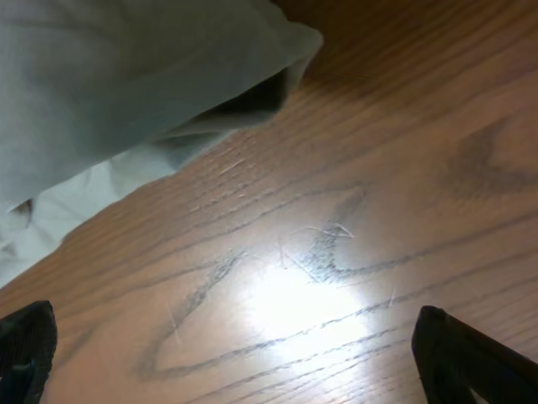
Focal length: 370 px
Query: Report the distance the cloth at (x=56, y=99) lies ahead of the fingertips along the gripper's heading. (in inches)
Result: 3 inches
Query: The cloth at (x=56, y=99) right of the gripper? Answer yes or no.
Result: no
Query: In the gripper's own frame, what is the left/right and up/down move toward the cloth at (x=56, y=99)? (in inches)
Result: left 3 inches, then up 2 inches
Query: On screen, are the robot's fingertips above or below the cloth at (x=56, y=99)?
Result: below
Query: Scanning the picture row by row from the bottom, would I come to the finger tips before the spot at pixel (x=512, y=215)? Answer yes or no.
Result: yes
